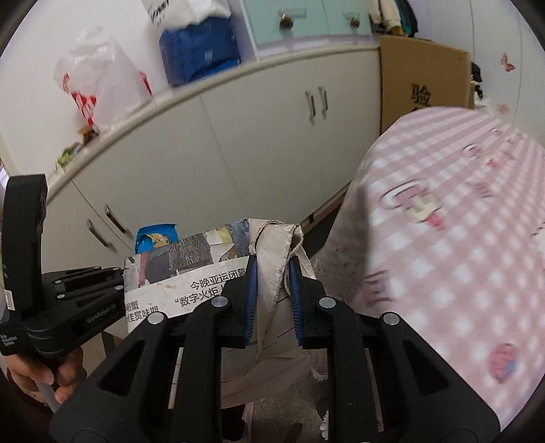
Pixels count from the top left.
<question>distance camera the point at 422,328
Reply in plain English.</question>
<answer>I'd estimate 77 mm.</answer>
<question>Is the distance from the camera to the point at 418,175 smaller than the distance from the camera to the point at 333,107? True or false?</question>
<answer>True</answer>
<question>How far do you reckon the point at 215,154 is from the point at 258,59? Reply in plain English.</question>
<answer>Around 367 mm.</answer>
<question>Quick one: depth of the point at 315,212? Reply in plain English.</question>
<answer>I'd estimate 1014 mm.</answer>
<question>How far away from the viewer does the point at 215,154 sit? Reply in plain English.</question>
<answer>548 mm from the camera.</answer>
<question>Camera-wise, the point at 258,59 or the point at 407,190, which is closer? Reply in plain English.</question>
<answer>The point at 407,190.</answer>
<question>How far does the point at 315,212 sit from the point at 407,190? Reply in plain English.</question>
<answer>That's roughly 874 mm.</answer>
<question>If I drew a straight line from the point at 333,107 to the point at 422,328, how long would it be? Reply in plain English.</question>
<answer>~819 mm</answer>
